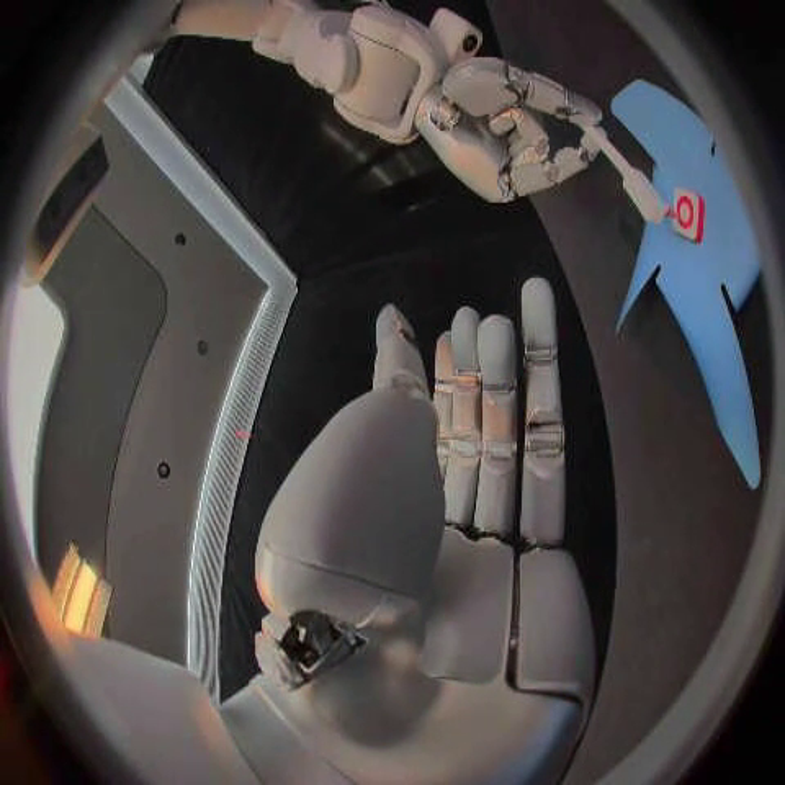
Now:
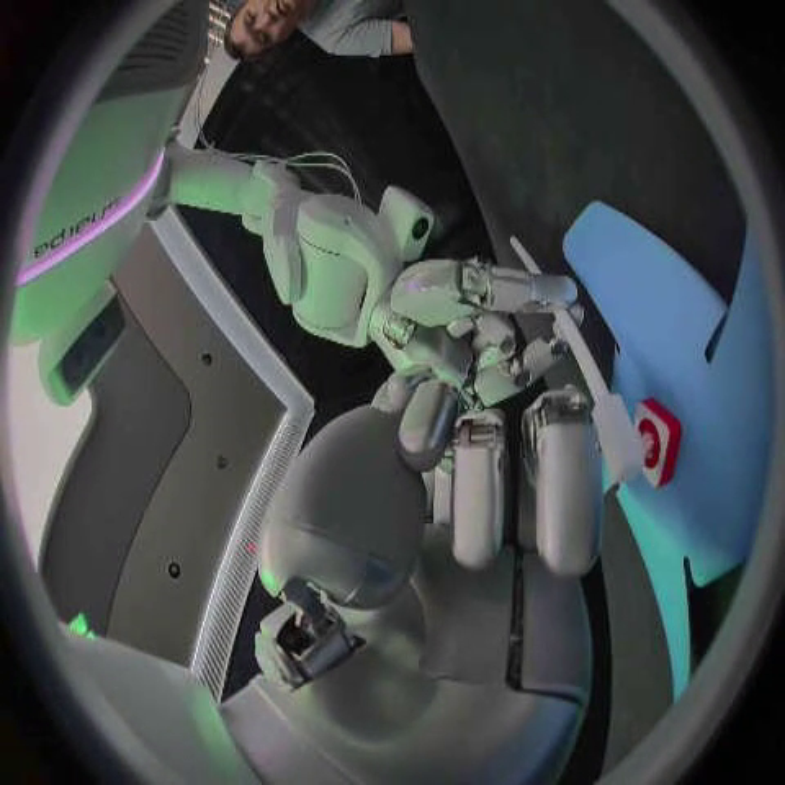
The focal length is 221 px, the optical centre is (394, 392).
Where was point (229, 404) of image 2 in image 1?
[208, 285]
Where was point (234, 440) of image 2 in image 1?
[215, 322]
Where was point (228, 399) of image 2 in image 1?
[206, 280]
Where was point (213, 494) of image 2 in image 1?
[196, 383]
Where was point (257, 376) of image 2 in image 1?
[236, 253]
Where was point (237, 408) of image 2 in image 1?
[217, 287]
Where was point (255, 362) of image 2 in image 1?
[234, 237]
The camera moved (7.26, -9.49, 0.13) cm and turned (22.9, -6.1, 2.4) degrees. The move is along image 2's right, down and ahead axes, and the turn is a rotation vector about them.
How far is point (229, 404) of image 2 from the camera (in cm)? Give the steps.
In image 1: (208, 285)
Lens distortion: too large to triangulate
Depth by eye ≈ 127.9 cm
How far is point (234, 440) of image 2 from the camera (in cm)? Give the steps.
In image 1: (215, 322)
Lens distortion: too large to triangulate
Depth by eye ≈ 127.9 cm
